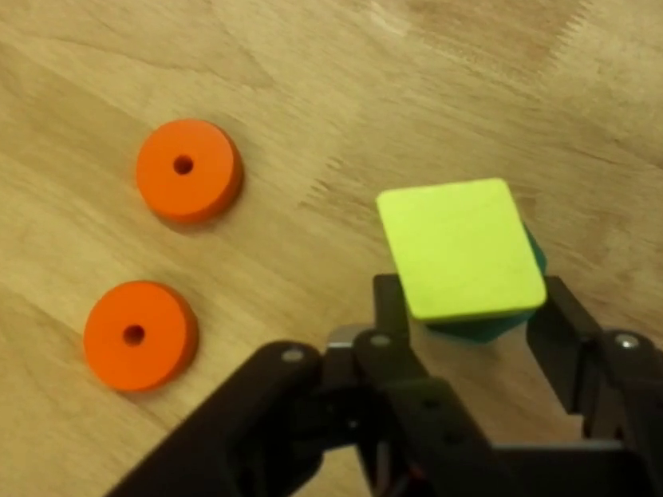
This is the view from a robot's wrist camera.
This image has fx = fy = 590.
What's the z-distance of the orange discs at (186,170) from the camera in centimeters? 21.4
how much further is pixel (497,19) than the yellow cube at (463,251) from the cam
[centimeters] 6.7
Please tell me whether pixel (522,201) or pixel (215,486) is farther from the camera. pixel (522,201)
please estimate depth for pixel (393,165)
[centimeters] 21.1
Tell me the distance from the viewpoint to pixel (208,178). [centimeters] 20.6
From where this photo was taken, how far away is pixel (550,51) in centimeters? 21.2
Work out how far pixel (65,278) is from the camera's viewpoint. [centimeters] 21.6
